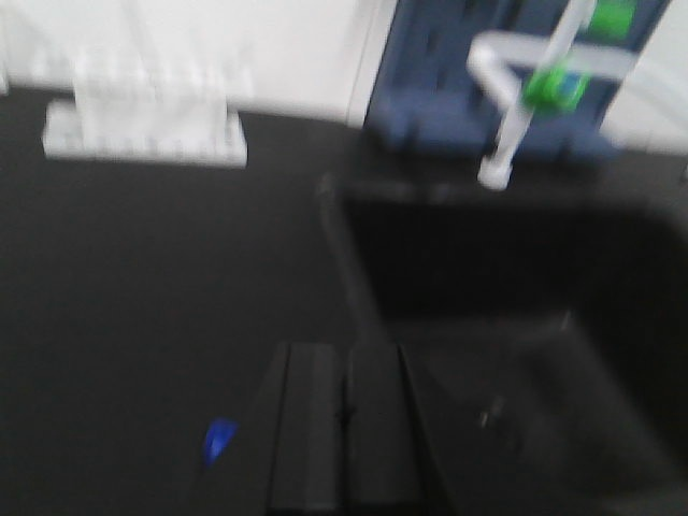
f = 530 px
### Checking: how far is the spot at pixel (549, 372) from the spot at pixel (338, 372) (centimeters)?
About 79.1 cm

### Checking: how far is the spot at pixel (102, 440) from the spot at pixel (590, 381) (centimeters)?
About 69.2 cm

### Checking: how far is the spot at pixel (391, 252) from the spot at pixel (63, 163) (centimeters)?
About 41.7 cm

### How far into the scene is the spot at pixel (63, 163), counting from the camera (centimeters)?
About 59.4 cm

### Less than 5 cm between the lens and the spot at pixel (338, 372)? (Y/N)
N

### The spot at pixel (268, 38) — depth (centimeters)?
About 73.1 cm

